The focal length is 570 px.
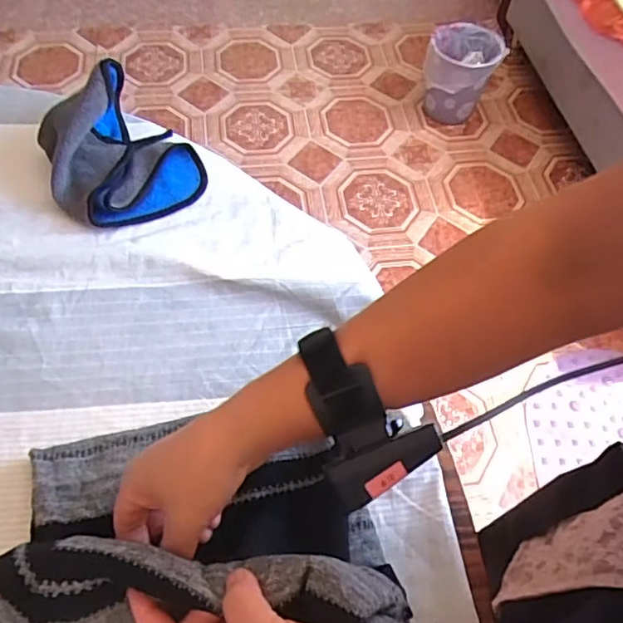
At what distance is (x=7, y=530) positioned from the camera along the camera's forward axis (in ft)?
1.283

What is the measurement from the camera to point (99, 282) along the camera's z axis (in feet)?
1.661

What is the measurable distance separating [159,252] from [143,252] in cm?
1.5

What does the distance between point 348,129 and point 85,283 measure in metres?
1.456

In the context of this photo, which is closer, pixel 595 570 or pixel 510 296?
pixel 510 296

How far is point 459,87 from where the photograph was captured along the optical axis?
168.4cm

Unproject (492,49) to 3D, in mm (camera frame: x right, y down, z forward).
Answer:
(536, -777, 1680)

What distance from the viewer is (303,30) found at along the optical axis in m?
2.118

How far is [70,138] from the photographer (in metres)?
0.533

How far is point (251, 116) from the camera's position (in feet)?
6.024

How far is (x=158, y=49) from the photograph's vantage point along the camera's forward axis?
2.024 m

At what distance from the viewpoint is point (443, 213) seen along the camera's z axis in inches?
63.17

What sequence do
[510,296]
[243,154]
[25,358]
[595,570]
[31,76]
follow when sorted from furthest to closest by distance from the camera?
[31,76], [243,154], [25,358], [595,570], [510,296]

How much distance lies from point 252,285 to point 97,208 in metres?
0.170

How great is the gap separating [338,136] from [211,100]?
45.1 cm

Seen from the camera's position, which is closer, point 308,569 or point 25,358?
point 308,569

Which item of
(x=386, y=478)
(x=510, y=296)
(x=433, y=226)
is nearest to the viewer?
(x=510, y=296)

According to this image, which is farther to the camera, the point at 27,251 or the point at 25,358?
the point at 27,251

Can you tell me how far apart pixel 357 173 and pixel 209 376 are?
52.48 inches

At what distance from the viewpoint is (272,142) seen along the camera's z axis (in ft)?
5.784

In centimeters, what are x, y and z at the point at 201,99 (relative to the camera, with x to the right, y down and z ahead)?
(-36.6, -70.6, 188.4)

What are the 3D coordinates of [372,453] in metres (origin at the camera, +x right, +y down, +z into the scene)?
(0.034, 0.080, 0.319)

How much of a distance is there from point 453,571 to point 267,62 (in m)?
1.963
